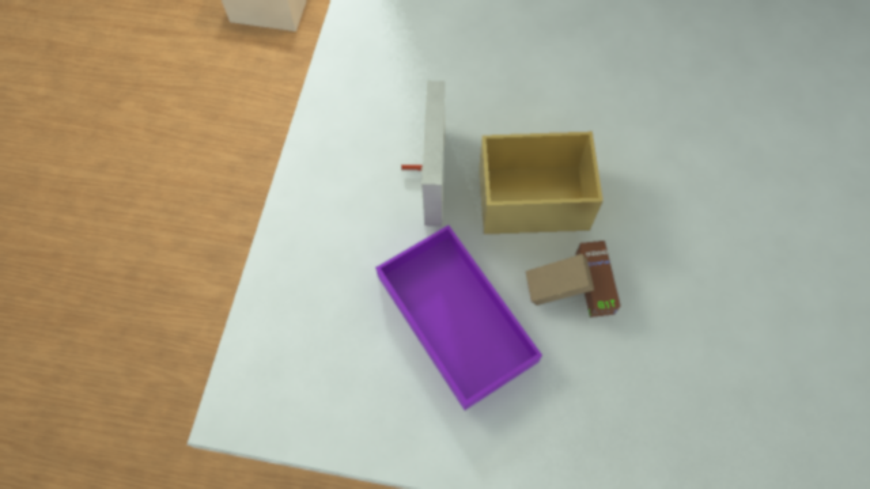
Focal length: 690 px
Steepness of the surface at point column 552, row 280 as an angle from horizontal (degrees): 28
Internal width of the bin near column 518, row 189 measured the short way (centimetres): 9
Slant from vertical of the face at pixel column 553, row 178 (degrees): 90
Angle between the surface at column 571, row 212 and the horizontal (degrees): 90
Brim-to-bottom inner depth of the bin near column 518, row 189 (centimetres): 8
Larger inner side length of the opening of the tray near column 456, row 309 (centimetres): 20
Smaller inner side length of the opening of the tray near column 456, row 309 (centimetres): 10
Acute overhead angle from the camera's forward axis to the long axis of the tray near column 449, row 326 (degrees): 31
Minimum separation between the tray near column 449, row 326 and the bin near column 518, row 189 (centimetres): 4
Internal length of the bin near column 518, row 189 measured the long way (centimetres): 13
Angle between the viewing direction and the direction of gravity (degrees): 24
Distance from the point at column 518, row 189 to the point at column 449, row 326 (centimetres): 22
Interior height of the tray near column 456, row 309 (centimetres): 3
